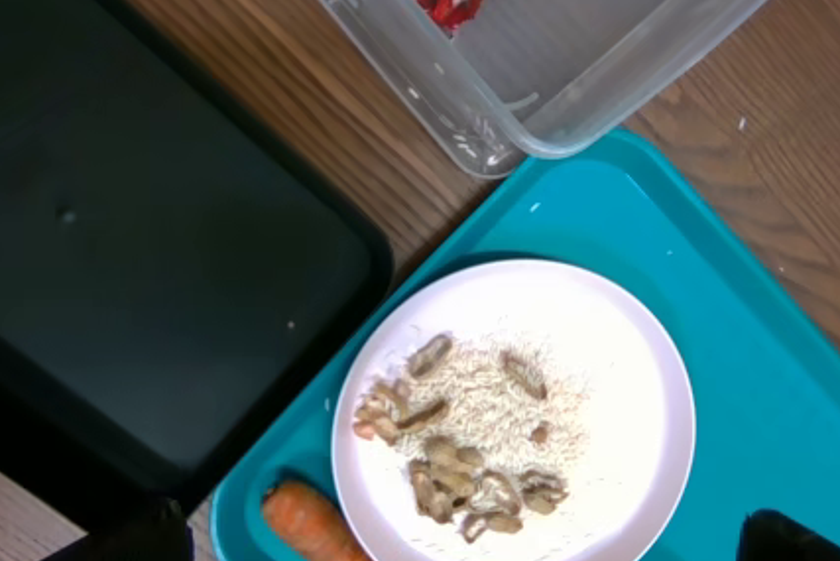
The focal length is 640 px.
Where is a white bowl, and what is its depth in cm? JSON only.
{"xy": [540, 298], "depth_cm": 32.7}
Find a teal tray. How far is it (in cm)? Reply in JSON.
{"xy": [807, 453], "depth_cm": 36.9}
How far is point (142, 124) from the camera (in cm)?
29.5
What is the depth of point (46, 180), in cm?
29.3
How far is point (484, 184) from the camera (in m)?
0.324
